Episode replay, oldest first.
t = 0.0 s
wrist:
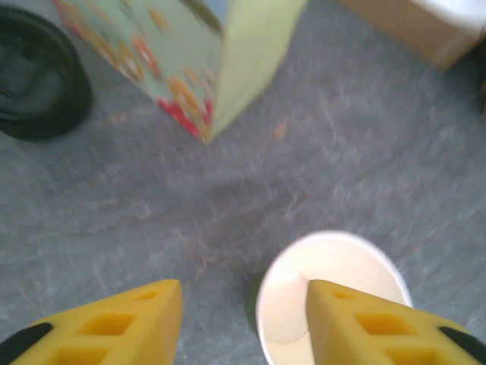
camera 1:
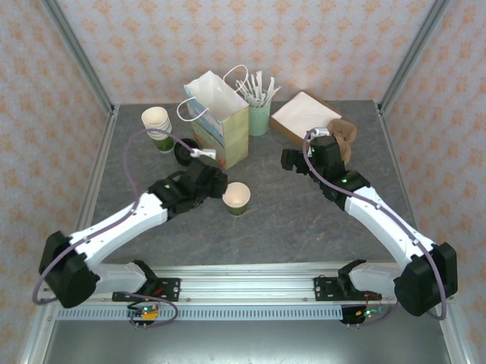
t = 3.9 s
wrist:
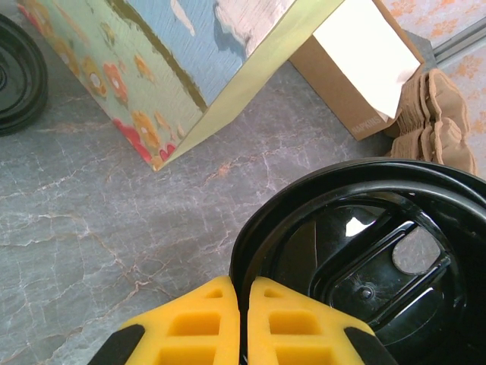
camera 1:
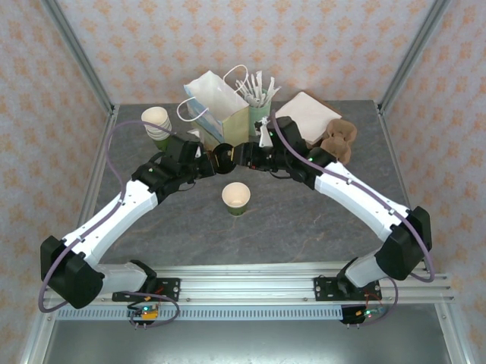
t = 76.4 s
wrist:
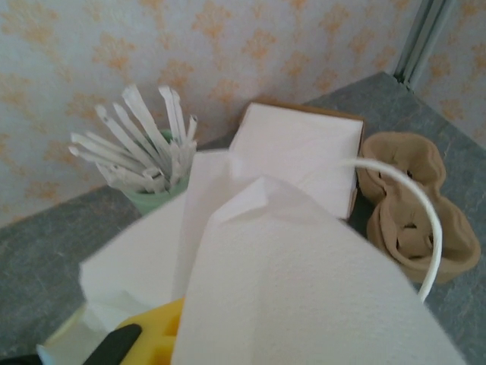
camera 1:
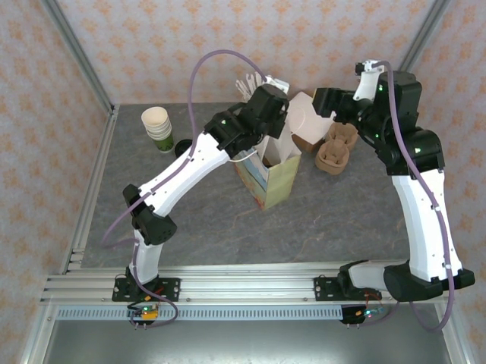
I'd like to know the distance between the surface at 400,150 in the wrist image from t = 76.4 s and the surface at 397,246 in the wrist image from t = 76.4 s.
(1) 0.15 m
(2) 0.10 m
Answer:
1
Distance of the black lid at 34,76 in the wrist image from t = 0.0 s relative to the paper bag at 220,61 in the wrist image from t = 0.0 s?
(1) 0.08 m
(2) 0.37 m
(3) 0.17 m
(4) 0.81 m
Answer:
3
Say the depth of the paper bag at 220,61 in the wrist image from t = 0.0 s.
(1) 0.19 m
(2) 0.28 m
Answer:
1
